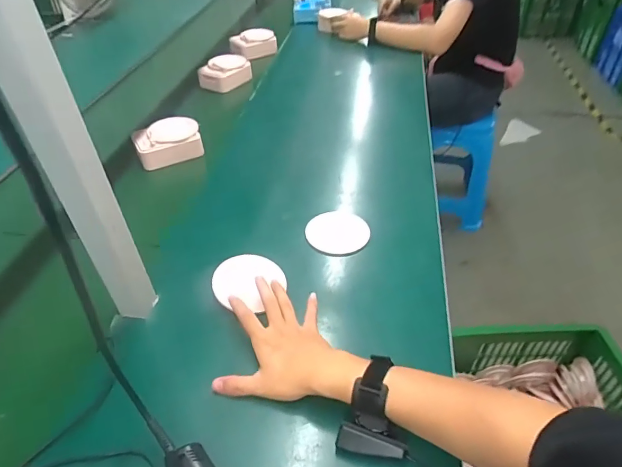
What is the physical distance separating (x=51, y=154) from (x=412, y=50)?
1064mm

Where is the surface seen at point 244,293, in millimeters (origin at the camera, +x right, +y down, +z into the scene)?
(-86, 78, 544)

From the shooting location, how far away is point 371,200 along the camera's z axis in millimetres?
1566

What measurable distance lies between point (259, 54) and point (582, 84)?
1.85 m

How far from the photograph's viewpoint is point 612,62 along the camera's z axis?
231.3 centimetres

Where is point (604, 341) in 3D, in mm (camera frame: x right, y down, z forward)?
(612, 227, 870)

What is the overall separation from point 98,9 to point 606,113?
2.20 m

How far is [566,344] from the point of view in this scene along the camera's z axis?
929 mm

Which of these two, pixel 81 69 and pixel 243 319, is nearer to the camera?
pixel 243 319

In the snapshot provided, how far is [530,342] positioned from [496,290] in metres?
0.53

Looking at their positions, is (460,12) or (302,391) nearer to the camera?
(302,391)

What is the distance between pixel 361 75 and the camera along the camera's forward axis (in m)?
1.37

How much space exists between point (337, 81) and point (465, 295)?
84.9 cm

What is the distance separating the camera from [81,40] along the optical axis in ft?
4.91

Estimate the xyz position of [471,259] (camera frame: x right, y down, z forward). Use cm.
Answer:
(58.2, 9.6, 153.1)

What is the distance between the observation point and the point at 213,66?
111.4 centimetres

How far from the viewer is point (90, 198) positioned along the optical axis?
45.0 centimetres

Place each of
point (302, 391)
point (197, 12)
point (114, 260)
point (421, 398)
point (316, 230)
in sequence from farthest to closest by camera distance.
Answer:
1. point (197, 12)
2. point (316, 230)
3. point (114, 260)
4. point (302, 391)
5. point (421, 398)

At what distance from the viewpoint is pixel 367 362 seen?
43.8 centimetres

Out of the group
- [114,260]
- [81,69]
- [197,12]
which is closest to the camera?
[114,260]

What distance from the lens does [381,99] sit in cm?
135.9

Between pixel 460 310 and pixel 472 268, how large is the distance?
15.6 cm

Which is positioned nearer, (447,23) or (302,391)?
(302,391)
